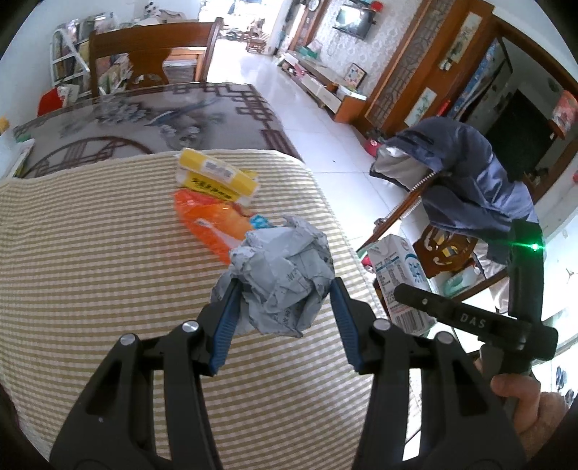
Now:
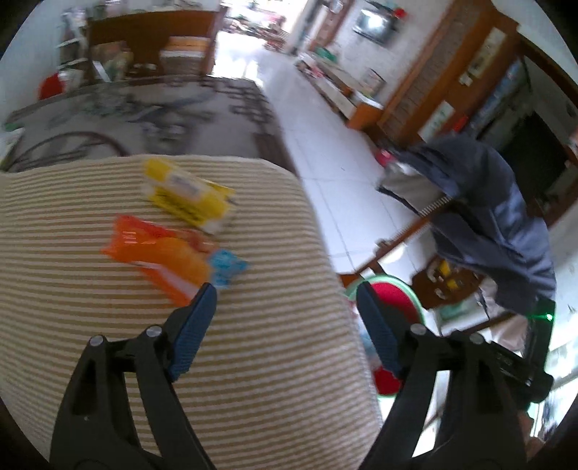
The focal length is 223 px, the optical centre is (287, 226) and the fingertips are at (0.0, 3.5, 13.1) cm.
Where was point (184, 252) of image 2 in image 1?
[231, 214]
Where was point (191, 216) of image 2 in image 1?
[224, 195]
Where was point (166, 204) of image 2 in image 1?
[201, 188]
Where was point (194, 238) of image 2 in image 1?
[236, 206]
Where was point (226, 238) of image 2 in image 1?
[255, 211]
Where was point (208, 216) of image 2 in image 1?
[239, 194]
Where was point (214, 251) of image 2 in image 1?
[253, 216]
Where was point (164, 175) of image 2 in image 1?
[200, 163]
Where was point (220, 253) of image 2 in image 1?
[258, 217]
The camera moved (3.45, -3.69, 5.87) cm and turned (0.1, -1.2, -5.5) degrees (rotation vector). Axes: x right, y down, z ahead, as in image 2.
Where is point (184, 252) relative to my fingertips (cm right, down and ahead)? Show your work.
In image 1: (231, 214)
Lens distortion: too large to triangulate
Depth by eye ≈ 16.0 cm
Right of the camera ≈ -8.1 cm
Down from the camera ≈ 2.0 cm
From the fingertips = (right, down, depth) - fingertips = (-8.1, 2.0, 16.0) - (0.0, 3.5, 13.1) = (-8.1, -1.5, 2.9) cm
Is that point where the fingertips would close? no
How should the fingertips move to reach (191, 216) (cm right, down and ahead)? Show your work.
In image 1: (224, 195)
Lens distortion: too large to triangulate
Depth by eye ≈ 23.3 cm
Right of the camera ≈ -10.8 cm
Down from the camera ≈ -1.2 cm
From the fingertips = (right, down, depth) - fingertips = (-10.8, -1.2, 23.3) - (0.0, 3.5, 13.1) = (-10.8, -4.7, 10.2) cm
Is that point where the fingertips would close? no
